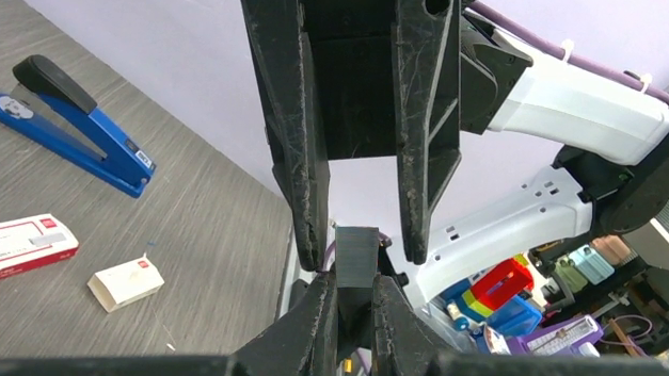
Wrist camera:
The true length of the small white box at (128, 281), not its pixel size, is five centimetres.
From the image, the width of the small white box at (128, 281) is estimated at three centimetres.
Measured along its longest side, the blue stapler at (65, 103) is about sixteen centimetres.
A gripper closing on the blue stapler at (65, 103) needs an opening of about six centimetres.
